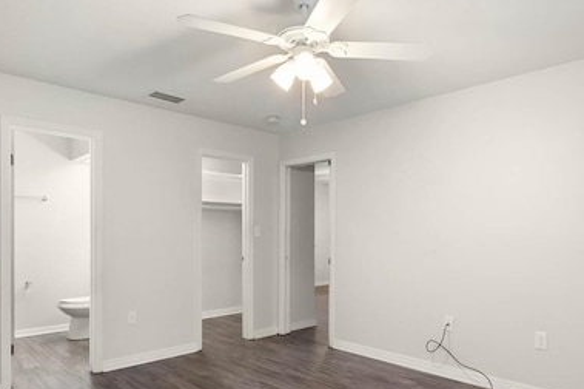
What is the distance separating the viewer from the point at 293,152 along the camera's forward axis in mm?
5161

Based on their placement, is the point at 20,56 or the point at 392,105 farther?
the point at 392,105

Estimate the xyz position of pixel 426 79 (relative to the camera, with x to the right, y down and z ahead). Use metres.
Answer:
(1.08, -0.90, 3.46)

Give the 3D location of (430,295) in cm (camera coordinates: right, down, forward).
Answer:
(128, 94, 373)

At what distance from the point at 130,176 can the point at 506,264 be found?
3.45m

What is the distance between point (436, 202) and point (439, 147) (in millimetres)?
498

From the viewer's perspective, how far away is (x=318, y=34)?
2.13 metres

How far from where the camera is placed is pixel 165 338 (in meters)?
4.15

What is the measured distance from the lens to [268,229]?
514 cm

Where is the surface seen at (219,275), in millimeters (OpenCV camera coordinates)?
(-1121, 1285, 6410)

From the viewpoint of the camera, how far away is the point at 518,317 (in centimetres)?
318

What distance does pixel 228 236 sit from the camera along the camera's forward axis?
6595mm

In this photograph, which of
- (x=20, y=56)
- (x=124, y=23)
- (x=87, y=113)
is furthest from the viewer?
(x=87, y=113)

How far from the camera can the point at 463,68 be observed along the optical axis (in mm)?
3237

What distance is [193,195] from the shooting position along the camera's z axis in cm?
449

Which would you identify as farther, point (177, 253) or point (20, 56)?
point (177, 253)

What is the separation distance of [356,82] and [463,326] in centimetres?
225

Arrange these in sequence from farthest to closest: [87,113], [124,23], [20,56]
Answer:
[87,113] > [20,56] > [124,23]

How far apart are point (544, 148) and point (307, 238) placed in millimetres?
3003

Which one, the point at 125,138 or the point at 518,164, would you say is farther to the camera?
the point at 125,138

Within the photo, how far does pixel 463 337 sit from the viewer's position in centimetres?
347

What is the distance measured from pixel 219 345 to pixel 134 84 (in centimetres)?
283

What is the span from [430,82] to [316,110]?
3.98 feet
